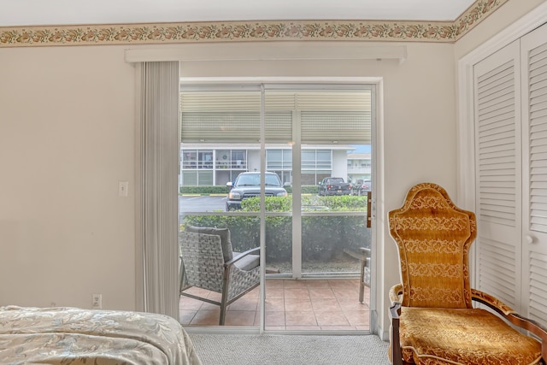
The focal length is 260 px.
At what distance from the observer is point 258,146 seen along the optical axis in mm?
2312

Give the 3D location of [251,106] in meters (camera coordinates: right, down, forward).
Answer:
(-0.20, -0.68, 2.32)

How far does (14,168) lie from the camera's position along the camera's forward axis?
2.17 meters

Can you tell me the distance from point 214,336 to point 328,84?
242 cm

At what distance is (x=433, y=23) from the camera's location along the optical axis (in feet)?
6.88

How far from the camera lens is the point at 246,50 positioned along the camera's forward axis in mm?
2074

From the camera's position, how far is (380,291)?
2.21 metres

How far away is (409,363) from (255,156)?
177 cm

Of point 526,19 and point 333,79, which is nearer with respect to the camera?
point 526,19

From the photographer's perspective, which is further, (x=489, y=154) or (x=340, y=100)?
(x=340, y=100)

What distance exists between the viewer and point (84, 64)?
2166mm

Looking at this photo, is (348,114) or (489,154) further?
(348,114)

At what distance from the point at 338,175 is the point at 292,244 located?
75 cm

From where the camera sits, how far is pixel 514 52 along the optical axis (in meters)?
1.65

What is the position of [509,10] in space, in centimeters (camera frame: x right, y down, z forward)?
(150, -109, 164)

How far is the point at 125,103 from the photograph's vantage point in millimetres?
2164

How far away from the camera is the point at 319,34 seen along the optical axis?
2119mm

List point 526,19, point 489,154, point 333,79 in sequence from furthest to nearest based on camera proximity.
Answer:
point 333,79
point 489,154
point 526,19

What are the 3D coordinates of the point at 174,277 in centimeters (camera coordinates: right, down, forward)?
(-82, 79, 215)

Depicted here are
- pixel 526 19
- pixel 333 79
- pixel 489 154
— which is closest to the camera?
pixel 526 19

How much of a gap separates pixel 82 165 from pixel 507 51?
128 inches

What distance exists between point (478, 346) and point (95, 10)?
3294mm

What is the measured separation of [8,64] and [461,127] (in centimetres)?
378
